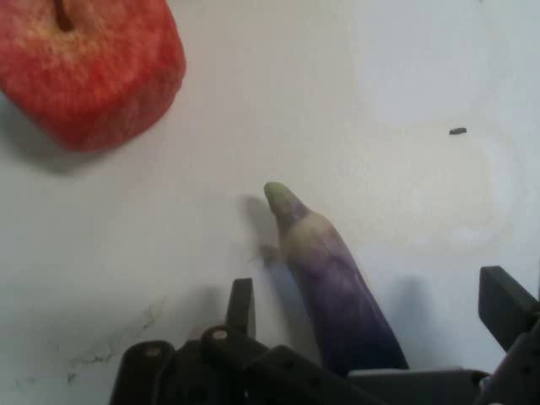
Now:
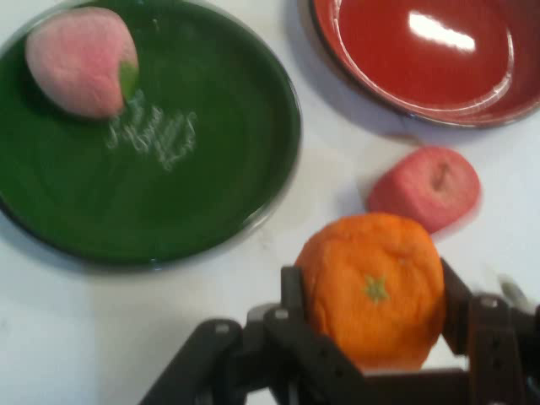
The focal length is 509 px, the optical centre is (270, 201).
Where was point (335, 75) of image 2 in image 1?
out of view
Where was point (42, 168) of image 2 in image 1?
out of view
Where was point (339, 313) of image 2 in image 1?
out of view
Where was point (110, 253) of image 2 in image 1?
out of view
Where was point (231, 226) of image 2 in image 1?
out of view
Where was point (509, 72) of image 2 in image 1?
out of view
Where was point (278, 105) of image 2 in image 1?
out of view
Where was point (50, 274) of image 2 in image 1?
out of view
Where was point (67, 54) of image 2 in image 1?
out of view
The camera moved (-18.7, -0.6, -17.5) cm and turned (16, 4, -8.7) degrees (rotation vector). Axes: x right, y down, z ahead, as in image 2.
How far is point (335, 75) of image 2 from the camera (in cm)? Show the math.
Same point in image 1: out of view, so can't triangulate
Depth by eye ~ 43.7 cm
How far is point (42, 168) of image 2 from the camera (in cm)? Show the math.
Same point in image 1: out of view, so can't triangulate
Depth by eye ~ 36.0 cm
